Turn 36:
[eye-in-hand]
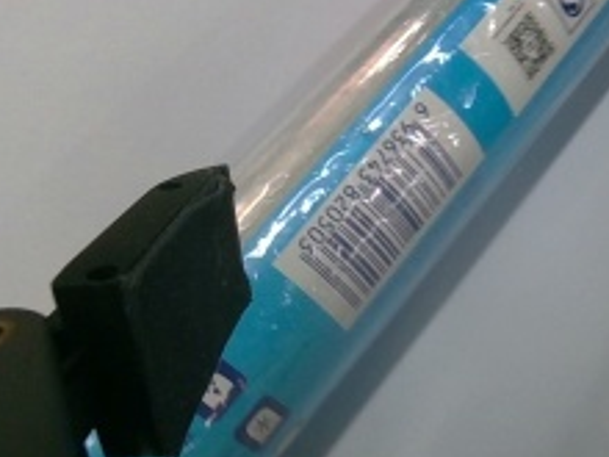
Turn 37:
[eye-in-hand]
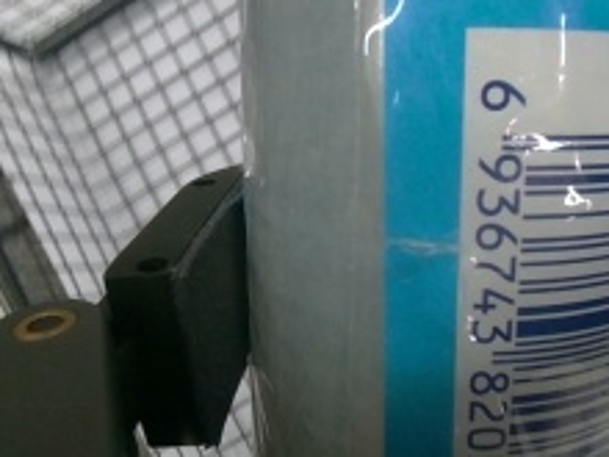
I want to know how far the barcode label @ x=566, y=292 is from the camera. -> It's roughly 0.070 metres from the lens.
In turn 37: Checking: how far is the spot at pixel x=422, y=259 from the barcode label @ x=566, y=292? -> 0.019 metres or so.
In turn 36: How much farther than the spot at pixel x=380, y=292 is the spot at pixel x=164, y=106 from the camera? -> It's 0.078 metres deeper.
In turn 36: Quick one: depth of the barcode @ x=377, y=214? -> It's about 0.150 metres away.
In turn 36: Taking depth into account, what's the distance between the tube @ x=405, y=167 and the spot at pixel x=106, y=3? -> I get 0.158 metres.
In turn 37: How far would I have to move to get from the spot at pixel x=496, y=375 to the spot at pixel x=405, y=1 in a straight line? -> Around 0.045 metres.
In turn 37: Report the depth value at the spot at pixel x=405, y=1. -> Roughly 0.067 metres from the viewpoint.
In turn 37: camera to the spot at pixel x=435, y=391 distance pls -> Around 0.073 metres.
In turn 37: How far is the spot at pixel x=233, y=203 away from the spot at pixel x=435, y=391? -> I'd say 0.043 metres.
